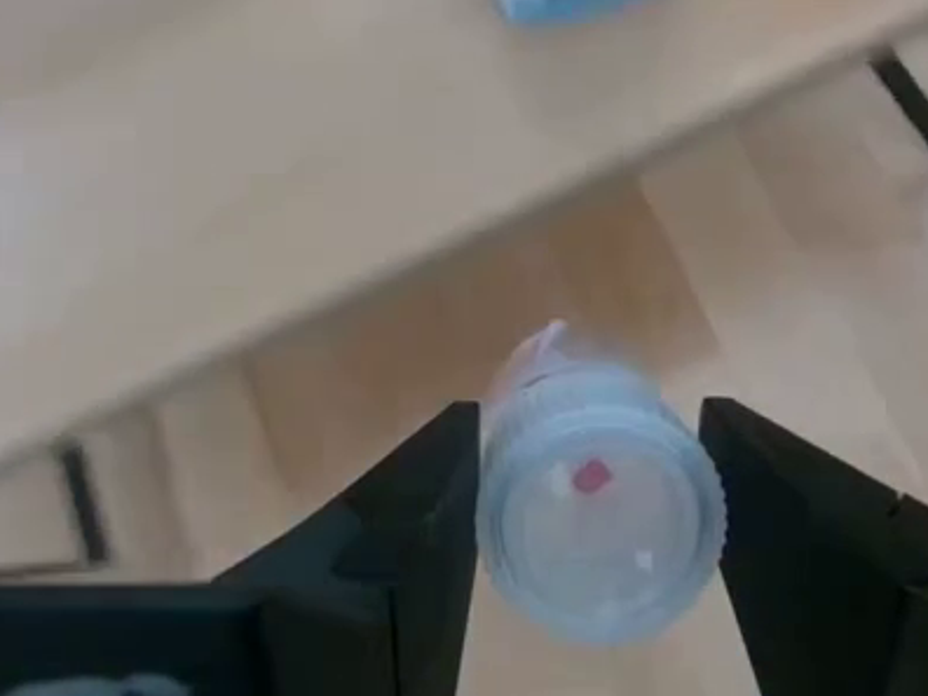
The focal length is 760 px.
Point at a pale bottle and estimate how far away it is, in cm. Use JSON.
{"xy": [598, 512], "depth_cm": 9.4}
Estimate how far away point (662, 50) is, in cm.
18.5
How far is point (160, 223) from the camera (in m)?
0.191
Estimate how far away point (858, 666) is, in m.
0.065
